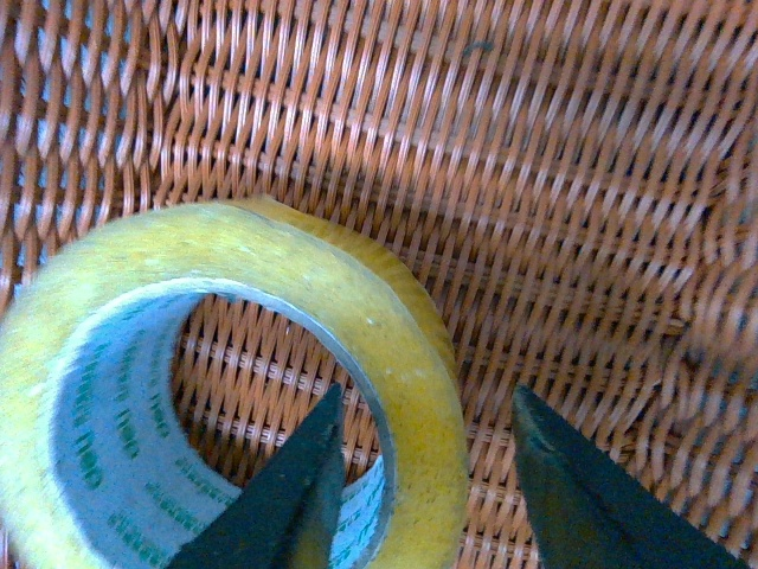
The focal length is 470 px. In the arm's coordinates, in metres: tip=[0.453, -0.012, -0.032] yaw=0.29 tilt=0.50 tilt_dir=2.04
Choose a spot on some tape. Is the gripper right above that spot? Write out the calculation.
Tape: pixel (296, 272)
Going straight down, the gripper lands at: (416, 396)
Gap right in the image ≈ -0.025 m
Gap up in the image ≈ 0.026 m
Image right, in the arm's axes = (cos(yaw), sin(yaw)) = (cos(0.29), sin(0.29)) = (0.958, 0.286)
Image up, in the arm's axes = (-sin(yaw), cos(yaw)) = (-0.286, 0.958)
Move = gap right * image right + gap up * image up = -0.025 * (0.958, 0.286) + 0.026 * (-0.286, 0.958) = (-0.031, 0.018) m
Target = tip + move = (0.453, -0.012) + (-0.031, 0.018) = (0.422, 0.006) m
Distance to move = sqrt((-0.031)^2 + 0.018^2) = 0.036 m
Lined up (within 0.02 m)? 0.036 >= 0.02, so no
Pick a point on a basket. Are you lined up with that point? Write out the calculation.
Basket: pixel (533, 178)
Going straight down, the gripper lands at: (416, 396)
Gap right in the image ≈ 0.035 m
Gap up in the image ≈ 0.056 m
Image right, in the arm's axes = (cos(yaw), sin(yaw)) = (cos(0.29), sin(0.29)) = (0.958, 0.286)
Image up, in the arm's axes = (-sin(yaw), cos(yaw)) = (-0.286, 0.958)
Move = gap right * image right + gap up * image up = 0.035 * (0.958, 0.286) + 0.056 * (-0.286, 0.958) = (0.018, 0.064) m
Target = tip + move = (0.453, -0.012) + (0.018, 0.064) = (0.471, 0.052) m
Distance to move = sqrt(0.018^2 + 0.064^2) = 0.066 m
Lined up (within 0.02 m)? 0.066 >= 0.02, so no
